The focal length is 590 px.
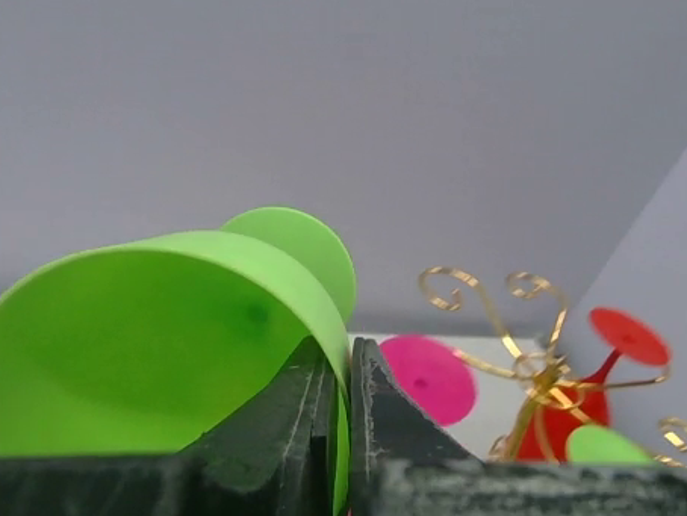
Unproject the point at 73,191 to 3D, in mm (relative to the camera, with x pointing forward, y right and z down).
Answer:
(706, -315, -77)

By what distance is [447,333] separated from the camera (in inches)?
41.95

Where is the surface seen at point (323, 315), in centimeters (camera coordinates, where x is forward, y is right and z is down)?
(13.4, -0.5, 1.3)

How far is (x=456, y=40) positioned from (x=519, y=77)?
4.48 inches

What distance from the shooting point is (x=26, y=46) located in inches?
23.47

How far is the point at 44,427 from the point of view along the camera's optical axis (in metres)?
0.144

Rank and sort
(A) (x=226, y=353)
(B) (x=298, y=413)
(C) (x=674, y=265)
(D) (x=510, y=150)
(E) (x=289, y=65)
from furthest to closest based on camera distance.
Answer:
(C) (x=674, y=265) → (D) (x=510, y=150) → (E) (x=289, y=65) → (A) (x=226, y=353) → (B) (x=298, y=413)

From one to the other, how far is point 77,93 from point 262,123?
0.652ft

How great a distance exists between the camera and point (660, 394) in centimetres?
93.1

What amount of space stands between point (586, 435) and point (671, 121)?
70.7cm

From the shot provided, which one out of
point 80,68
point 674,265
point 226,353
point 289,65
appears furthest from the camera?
point 674,265

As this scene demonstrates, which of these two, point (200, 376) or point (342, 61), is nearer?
point (200, 376)

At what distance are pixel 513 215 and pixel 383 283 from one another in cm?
23.2

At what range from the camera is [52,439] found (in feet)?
0.476

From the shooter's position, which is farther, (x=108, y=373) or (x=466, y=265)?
(x=466, y=265)

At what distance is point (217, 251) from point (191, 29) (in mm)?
564

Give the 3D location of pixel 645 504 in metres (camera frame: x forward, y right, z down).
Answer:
(0.031, 0.016, 0.013)

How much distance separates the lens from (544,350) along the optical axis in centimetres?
108.7

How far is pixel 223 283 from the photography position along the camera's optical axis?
0.577 ft

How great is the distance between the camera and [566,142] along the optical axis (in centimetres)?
86.1

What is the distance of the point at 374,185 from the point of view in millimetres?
817

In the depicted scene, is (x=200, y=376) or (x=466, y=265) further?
(x=466, y=265)

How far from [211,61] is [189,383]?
547 mm
